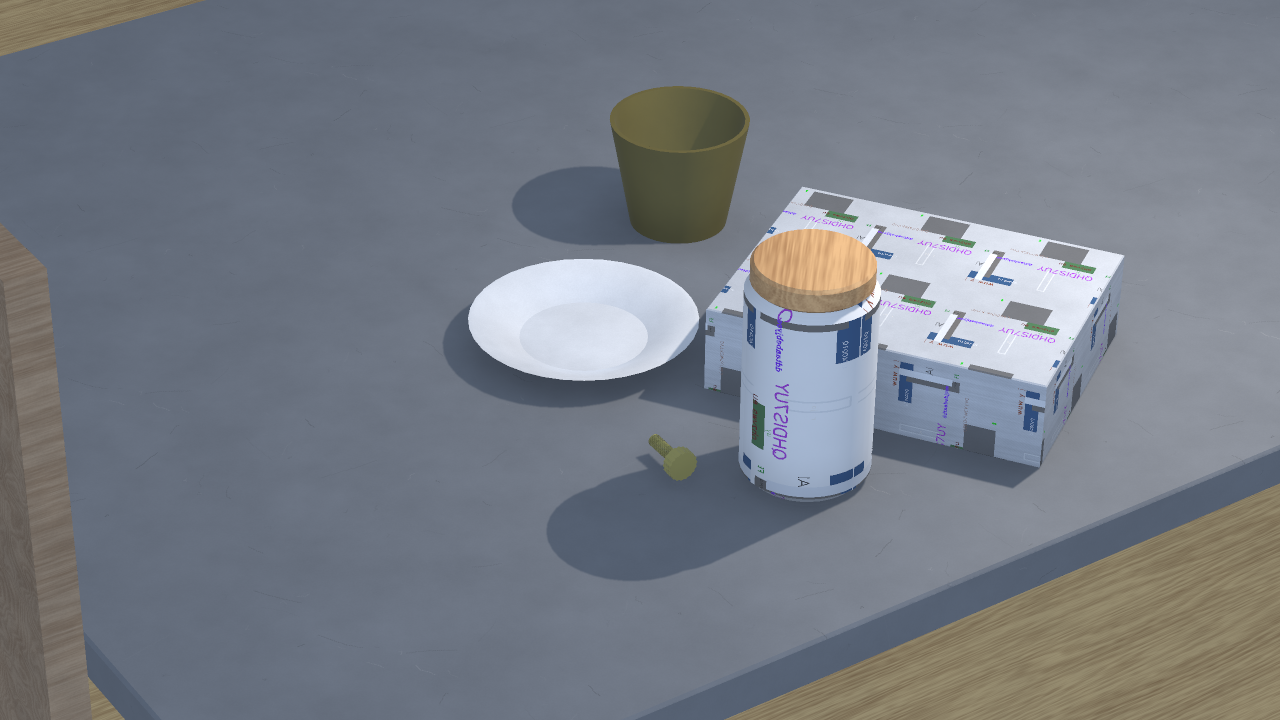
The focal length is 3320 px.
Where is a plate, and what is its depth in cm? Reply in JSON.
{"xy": [583, 319], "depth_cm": 209.6}
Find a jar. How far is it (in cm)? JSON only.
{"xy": [809, 365], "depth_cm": 187.8}
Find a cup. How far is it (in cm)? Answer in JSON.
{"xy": [679, 160], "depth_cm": 213.7}
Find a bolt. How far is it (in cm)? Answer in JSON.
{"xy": [674, 458], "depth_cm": 194.3}
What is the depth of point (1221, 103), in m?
2.358
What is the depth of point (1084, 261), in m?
2.057
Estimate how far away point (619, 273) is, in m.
2.124
